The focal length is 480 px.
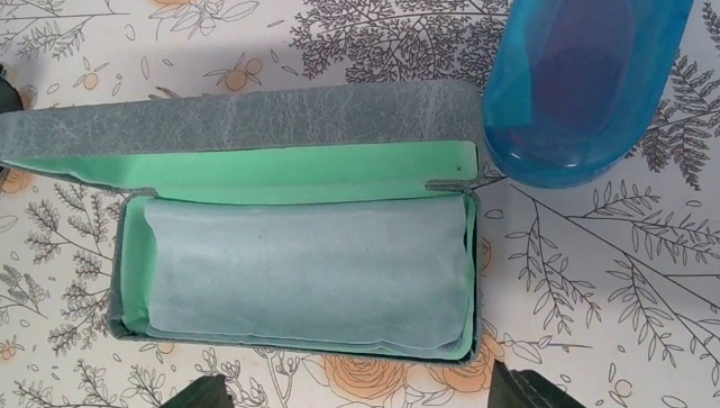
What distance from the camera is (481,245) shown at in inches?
7.57

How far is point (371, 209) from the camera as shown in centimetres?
20.0

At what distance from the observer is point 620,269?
178 millimetres

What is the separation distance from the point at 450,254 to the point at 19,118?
0.510 ft

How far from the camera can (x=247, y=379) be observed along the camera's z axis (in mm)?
207

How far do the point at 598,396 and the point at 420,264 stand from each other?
0.080 metres

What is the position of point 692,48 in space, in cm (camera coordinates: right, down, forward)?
(12.8, -5.9, 18.6)

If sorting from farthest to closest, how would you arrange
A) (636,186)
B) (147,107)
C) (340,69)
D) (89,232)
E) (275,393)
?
(89,232)
(340,69)
(275,393)
(636,186)
(147,107)

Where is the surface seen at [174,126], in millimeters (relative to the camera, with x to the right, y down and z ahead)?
(-54, -22, 141)

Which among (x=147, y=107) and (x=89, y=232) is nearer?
(x=147, y=107)

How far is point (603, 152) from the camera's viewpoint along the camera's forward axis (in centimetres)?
15.5

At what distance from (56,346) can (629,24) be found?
28.4 cm

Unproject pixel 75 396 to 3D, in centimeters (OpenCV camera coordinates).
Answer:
(-13.9, 9.4, 22.8)

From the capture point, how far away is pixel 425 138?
122 mm

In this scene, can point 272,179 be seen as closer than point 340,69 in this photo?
Yes

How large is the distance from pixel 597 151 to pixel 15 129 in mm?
188

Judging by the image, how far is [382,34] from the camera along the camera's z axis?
222mm

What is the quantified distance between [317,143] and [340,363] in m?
0.108

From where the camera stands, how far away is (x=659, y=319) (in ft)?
0.560

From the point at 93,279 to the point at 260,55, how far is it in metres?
0.138

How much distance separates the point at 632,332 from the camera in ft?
0.565

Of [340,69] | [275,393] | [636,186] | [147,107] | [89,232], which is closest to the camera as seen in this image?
[147,107]

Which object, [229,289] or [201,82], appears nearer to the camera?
[229,289]
